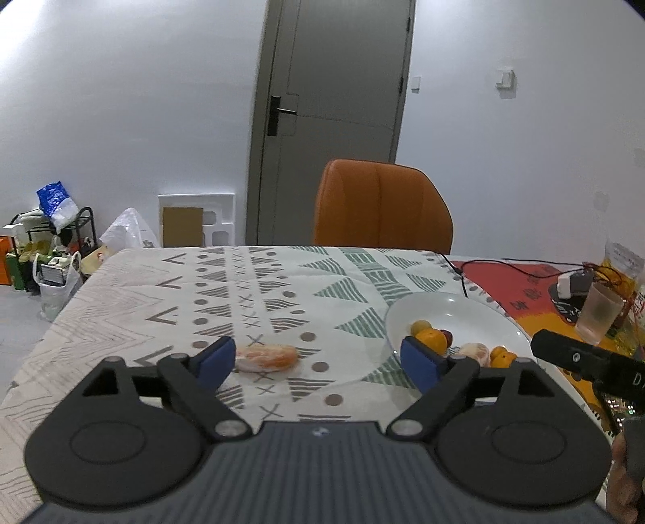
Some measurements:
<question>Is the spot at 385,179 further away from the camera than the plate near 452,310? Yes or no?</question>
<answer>yes</answer>
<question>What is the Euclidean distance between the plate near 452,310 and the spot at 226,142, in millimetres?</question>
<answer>1493</answer>
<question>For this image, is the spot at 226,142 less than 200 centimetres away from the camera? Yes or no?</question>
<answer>yes</answer>
